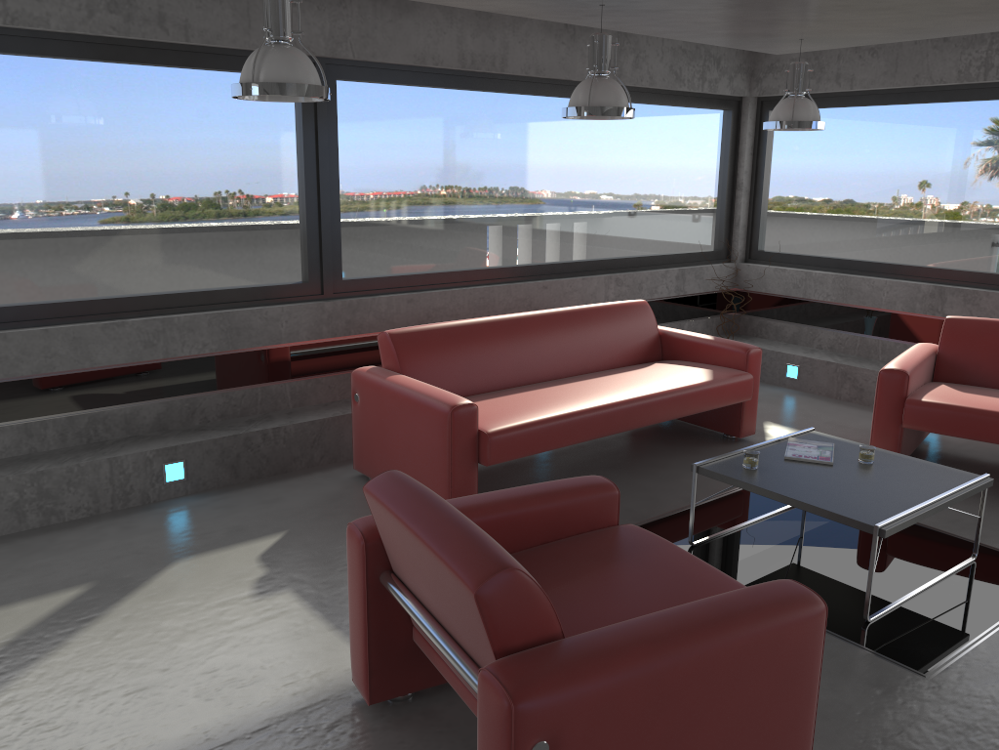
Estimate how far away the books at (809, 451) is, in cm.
442.3
